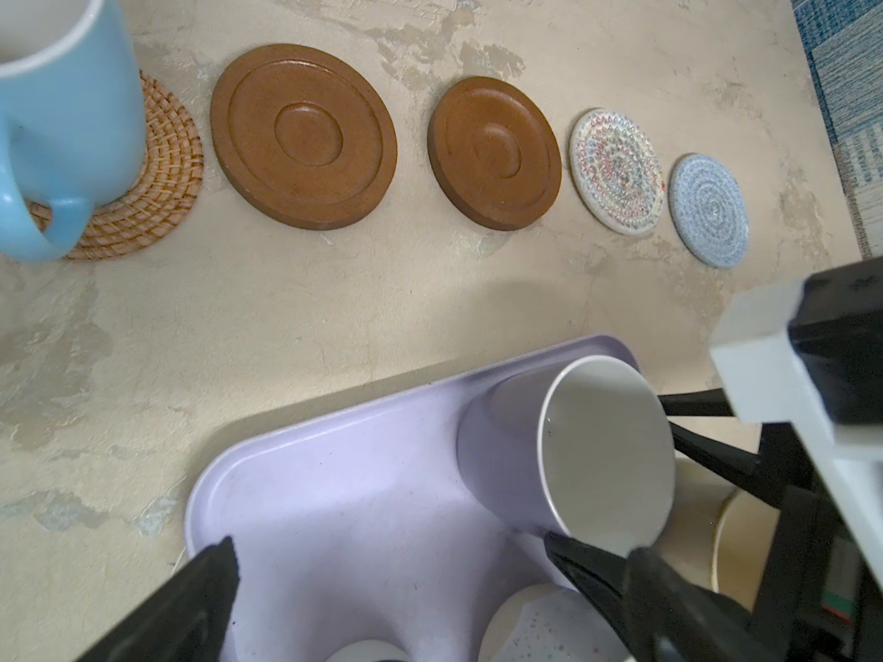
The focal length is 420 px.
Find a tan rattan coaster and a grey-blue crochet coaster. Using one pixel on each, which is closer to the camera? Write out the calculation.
Tan rattan coaster: at (126, 225), depth ≈ 21.3 cm
Grey-blue crochet coaster: at (703, 188), depth ≈ 39.9 cm
Comparison: 21.3 < 39.9
Answer: tan rattan coaster
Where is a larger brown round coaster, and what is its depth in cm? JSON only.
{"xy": [305, 142], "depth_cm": 25.4}
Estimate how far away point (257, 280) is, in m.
0.24
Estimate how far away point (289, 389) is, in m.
0.23
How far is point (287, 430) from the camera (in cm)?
21.5
